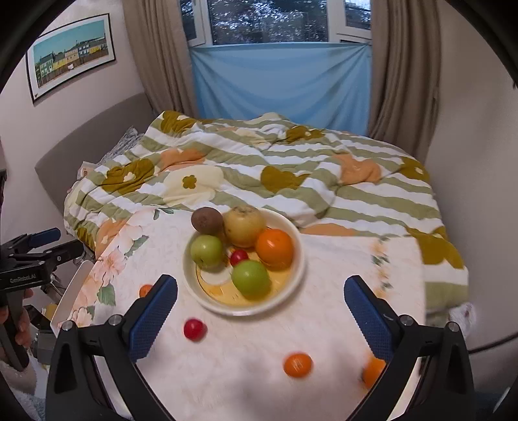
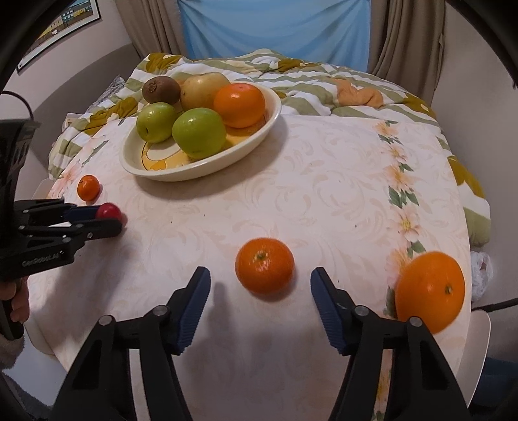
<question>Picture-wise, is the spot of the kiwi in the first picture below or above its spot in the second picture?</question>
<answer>below</answer>
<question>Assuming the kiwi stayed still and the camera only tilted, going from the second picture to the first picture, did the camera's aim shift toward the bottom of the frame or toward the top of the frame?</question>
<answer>toward the top of the frame</answer>
